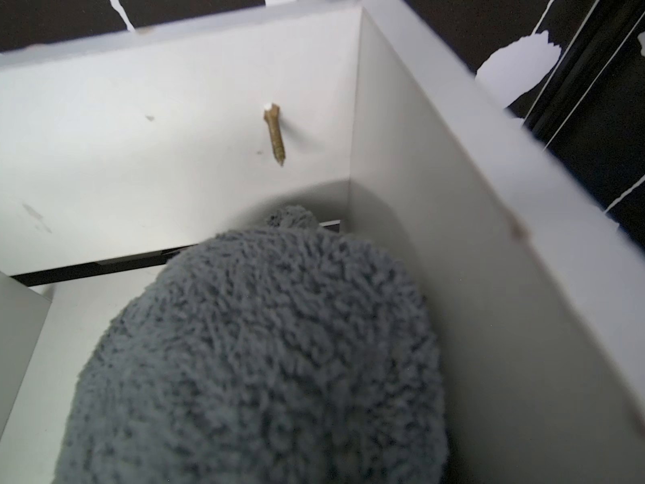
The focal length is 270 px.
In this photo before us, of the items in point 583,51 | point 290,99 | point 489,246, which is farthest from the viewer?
point 583,51

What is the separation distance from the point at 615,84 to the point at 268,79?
443mm

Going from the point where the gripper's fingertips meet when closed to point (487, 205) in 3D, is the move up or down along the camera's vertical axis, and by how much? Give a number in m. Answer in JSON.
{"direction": "up", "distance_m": 0.059}

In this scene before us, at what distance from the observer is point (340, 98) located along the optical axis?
0.095 metres

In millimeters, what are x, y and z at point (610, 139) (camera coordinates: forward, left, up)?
(355, -333, 111)

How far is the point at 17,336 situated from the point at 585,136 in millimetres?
577

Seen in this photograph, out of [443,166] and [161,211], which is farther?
[161,211]

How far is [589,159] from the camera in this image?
380mm

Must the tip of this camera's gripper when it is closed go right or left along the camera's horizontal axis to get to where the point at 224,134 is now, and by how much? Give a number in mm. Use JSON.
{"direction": "left", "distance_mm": 27}

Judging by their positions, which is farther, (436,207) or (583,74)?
(583,74)

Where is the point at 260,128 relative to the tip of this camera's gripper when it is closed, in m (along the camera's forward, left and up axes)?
(0.004, 0.014, 0.091)

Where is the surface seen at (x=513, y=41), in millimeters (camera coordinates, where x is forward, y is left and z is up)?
(332, -211, 208)

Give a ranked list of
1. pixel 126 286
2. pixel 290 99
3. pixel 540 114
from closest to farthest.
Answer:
pixel 290 99, pixel 126 286, pixel 540 114

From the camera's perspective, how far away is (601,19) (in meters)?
0.321

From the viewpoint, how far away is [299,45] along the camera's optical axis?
8.1 cm

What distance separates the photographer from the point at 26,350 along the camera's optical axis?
0.427ft

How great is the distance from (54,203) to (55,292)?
3.38 inches

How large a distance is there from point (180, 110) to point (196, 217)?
0.047m

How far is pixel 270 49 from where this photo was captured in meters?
0.080

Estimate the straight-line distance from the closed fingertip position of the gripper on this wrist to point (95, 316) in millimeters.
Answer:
132

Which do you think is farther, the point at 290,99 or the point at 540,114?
the point at 540,114

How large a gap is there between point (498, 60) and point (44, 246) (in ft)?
1.484

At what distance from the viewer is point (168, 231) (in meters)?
0.123

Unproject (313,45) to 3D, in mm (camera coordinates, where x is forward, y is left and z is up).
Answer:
(82, 3, 54)

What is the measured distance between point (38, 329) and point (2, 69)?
0.449 feet

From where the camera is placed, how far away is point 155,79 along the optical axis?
7.9 cm

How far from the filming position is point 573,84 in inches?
14.35
